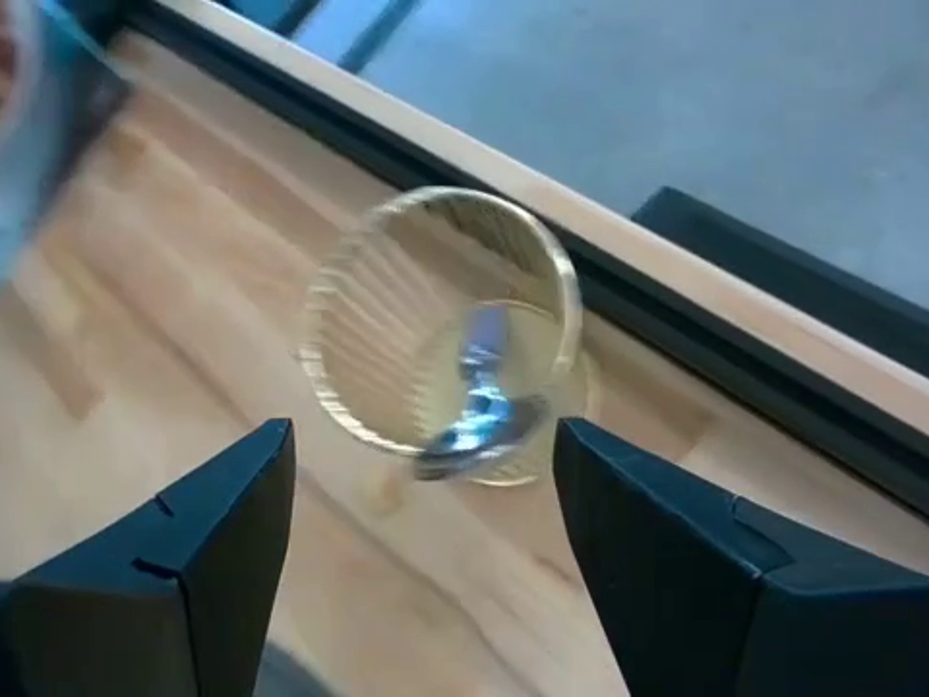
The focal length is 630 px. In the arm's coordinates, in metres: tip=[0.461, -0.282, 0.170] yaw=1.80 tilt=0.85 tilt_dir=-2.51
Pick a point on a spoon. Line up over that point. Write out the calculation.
Spoon: at (496, 423)
Where the gripper would land: (583, 551)
Error right in the picture: about -0.008 m
Error up in the picture: about 0.028 m
Picture right, in the arm's axes = (cos(yaw), sin(yaw)) = (cos(1.80), sin(1.80)) = (-0.227, 0.974)
Picture up, in the arm's axes = (-sin(yaw), cos(yaw)) = (-0.974, -0.227)
Move = error right * picture right + error up * picture up = -0.008 * (-0.227, 0.974) + 0.028 * (-0.974, -0.227) = (-0.025, -0.014) m
Target = tip + move = (0.461, -0.282) + (-0.025, -0.014) = (0.436, -0.296) m
Length of the move = sqrt((-0.025)^2 + (-0.014)^2) = 0.029 m
Already lined up (within 0.02 m)? 0.029 >= 0.02, so no
